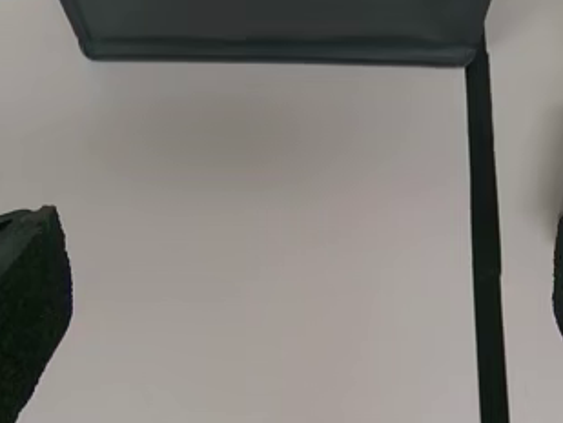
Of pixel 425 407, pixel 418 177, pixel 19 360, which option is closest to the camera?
pixel 19 360

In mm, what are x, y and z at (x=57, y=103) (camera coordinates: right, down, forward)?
(-160, -78, 532)

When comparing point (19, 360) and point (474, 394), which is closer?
point (19, 360)

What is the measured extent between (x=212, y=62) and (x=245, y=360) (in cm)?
22.3

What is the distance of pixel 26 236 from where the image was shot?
10.7cm

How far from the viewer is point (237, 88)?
530mm

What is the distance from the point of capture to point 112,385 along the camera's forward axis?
1.472 feet

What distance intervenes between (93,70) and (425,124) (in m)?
0.25

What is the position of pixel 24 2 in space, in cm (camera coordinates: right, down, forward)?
(-19.7, -16.2, 57.0)

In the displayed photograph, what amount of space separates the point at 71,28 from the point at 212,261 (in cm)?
22.1

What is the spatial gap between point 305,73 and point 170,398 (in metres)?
0.25

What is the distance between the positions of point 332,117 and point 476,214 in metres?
0.12

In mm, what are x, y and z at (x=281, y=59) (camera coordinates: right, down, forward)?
(1, -113, 532)

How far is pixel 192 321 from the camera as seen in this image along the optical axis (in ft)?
1.52

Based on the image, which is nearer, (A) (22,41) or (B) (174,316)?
(B) (174,316)

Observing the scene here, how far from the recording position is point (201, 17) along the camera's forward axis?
487 mm

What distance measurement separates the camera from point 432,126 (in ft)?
1.68

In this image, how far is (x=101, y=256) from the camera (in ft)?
1.58

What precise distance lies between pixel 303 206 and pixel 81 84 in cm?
18.9

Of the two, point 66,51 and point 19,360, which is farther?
point 66,51

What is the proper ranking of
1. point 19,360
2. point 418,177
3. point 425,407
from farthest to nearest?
1. point 418,177
2. point 425,407
3. point 19,360

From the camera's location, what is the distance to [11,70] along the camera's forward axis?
54.4cm

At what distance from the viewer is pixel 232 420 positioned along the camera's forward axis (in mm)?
437
